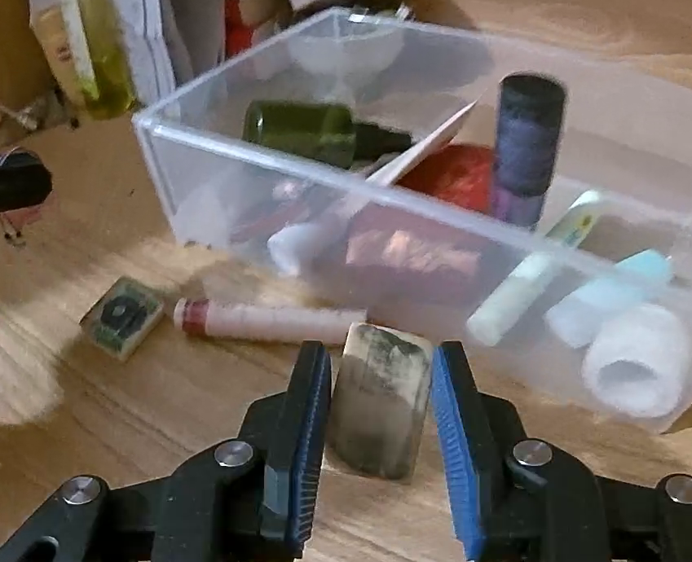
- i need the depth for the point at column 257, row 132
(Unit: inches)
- The point at column 257, row 132 is at a depth of 9.4 in.
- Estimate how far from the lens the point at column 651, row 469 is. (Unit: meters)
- Measured from the camera, the point at column 651, row 469 is 0.153 m away.
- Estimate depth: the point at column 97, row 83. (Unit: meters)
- Relative to the camera, the point at column 97, row 83 sits at a depth of 0.364 m.
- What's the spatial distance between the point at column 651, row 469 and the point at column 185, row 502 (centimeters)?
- From the point at column 651, row 469 to the point at column 185, row 502 it is 16.5 cm.
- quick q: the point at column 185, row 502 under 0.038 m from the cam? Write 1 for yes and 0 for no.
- 0
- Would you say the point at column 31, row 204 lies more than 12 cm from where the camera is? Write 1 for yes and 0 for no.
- 1
